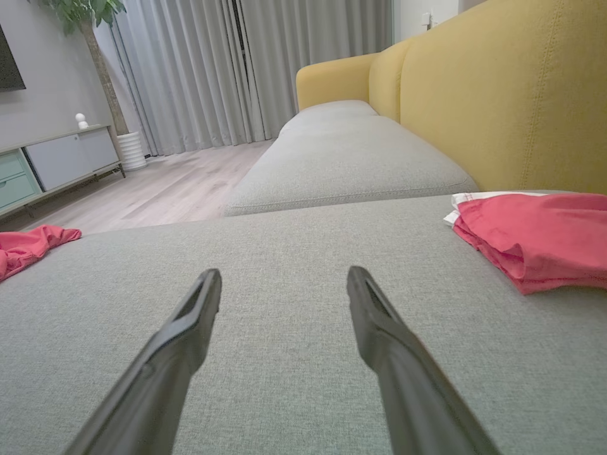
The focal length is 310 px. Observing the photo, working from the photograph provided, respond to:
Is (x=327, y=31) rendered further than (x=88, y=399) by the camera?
Yes

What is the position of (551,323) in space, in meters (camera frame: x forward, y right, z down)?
(0.225, 0.176, 0.068)

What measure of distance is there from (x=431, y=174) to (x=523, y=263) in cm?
45.4

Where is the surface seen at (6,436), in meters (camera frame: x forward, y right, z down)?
(0.185, -0.211, 0.148)

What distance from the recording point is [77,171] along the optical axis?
2363 mm

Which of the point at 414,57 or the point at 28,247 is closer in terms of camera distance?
the point at 28,247

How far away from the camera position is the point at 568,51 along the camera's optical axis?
0.50 m

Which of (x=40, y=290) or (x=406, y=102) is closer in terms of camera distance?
(x=40, y=290)

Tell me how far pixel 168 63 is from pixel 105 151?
1448 mm

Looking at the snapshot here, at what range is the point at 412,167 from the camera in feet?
2.30

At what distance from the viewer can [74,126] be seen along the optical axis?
2.79 meters

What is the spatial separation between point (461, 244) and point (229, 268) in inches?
9.57

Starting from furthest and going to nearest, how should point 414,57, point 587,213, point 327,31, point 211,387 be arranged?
1. point 327,31
2. point 414,57
3. point 587,213
4. point 211,387

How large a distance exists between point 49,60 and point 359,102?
267.3cm

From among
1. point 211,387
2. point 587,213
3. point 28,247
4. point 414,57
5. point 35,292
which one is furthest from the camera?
point 414,57

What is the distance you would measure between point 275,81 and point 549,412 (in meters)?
3.83

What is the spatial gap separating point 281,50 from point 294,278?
369.9 centimetres

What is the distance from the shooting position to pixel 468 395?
0.18m

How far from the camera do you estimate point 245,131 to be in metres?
3.77

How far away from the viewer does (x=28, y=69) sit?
2378 millimetres

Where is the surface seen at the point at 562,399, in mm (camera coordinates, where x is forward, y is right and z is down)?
(175, 148, 98)

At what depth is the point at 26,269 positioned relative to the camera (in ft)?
1.34

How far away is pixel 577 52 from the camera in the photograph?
0.50 m
